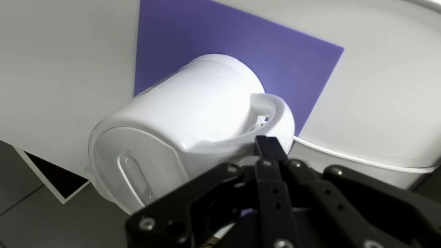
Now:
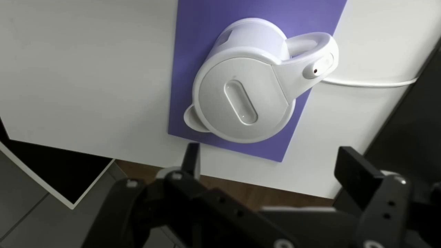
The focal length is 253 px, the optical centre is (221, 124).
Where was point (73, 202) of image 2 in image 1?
[65, 197]
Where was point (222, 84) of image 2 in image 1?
[116, 155]
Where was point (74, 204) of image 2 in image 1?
[65, 200]
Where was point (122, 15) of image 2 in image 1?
[82, 30]
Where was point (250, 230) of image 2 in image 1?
on the gripper
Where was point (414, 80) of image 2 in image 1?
[431, 169]
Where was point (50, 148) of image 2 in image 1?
hidden
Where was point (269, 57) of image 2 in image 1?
[172, 137]
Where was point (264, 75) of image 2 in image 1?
[167, 160]
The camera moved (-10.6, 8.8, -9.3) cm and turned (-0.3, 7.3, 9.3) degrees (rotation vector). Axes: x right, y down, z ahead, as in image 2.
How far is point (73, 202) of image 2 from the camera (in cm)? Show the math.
Same point in image 1: (65, 197)
Lens distortion: small
Without the rotation = (65, 197) rotated by (0.3, -7.3, -9.3) degrees = (33, 231)
Parallax in x = 33 − 73 = -40 px
Pixels from centre = 33 − 221 = -188 px
Depth = (focal length × move right − pixels from centre × move ahead) / parallax = (253 × (-10.6) − (-188) × (-9.3)) / (-40) = (-2681.8 − 1748.4) / (-40) = -4430.2 / (-40) = 110.8 cm
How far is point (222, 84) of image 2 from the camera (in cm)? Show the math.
Same point in image 1: (116, 155)
Lens distortion: small
Without the rotation = (116, 155) rotated by (0.3, -7.3, -9.3) degrees = (83, 176)
Parallax in x = 83 − 222 = -139 px
Pixels from centre = 83 − 221 = -138 px
Depth = (focal length × move right − pixels from centre × move ahead) / parallax = (253 × (-10.6) − (-138) × (-9.3)) / (-139) = (-2681.8 − 1283.4) / (-139) = -3965.2 / (-139) = 28.5 cm
